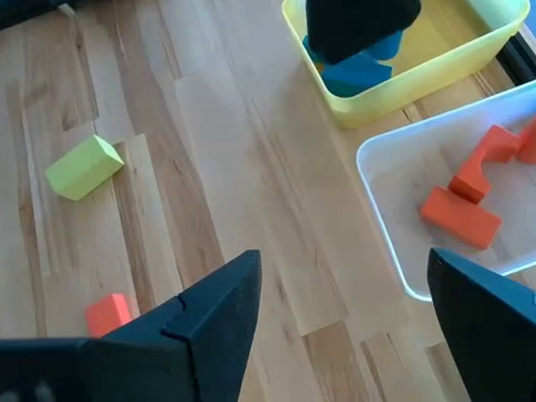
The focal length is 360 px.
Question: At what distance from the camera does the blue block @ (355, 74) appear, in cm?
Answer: 34.4 centimetres.

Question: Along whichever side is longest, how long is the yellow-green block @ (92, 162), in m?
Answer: 0.066 metres.

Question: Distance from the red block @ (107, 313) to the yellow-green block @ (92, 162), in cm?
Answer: 14.4 centimetres.

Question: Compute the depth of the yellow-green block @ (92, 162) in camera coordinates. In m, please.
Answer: 0.346 metres.

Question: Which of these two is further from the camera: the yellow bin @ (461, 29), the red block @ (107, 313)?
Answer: The yellow bin.

